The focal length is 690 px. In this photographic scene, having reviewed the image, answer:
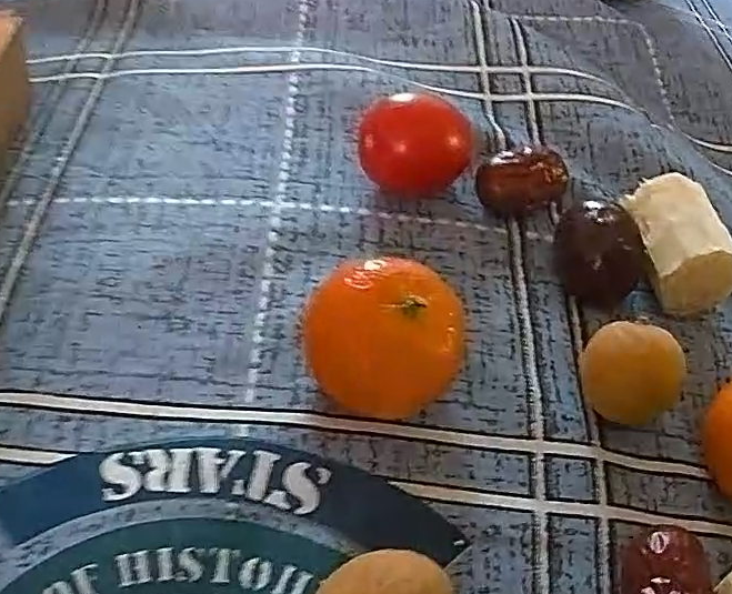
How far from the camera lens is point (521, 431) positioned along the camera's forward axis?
159 mm

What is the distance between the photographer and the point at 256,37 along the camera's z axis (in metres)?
0.259

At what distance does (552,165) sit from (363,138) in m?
0.057

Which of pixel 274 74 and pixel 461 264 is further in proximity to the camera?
pixel 274 74

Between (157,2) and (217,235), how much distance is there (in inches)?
5.81

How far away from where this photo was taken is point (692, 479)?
0.156 metres

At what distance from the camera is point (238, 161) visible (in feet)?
0.690

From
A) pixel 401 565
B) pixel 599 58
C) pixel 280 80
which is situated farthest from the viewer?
pixel 599 58

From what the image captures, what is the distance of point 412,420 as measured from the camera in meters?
0.158

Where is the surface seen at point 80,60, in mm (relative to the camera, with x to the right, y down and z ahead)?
(-107, -99, 245)

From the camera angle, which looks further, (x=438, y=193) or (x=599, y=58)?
(x=599, y=58)

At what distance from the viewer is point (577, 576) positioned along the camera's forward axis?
0.138m

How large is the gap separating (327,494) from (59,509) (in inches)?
2.34

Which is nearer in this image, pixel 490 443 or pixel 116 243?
pixel 490 443

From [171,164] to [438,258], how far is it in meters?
0.086

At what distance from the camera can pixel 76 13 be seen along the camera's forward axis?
26.6 centimetres

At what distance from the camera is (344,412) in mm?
157

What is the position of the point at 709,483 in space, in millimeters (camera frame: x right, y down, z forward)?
(90, 43, 156)

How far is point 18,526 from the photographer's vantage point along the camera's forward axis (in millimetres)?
129

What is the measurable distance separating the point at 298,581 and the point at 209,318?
7.1 centimetres

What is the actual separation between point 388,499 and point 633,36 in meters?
0.248

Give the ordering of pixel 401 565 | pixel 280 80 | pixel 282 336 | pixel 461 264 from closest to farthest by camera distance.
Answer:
pixel 401 565 → pixel 282 336 → pixel 461 264 → pixel 280 80

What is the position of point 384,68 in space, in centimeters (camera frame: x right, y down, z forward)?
(0.8, -8.6, 24.7)
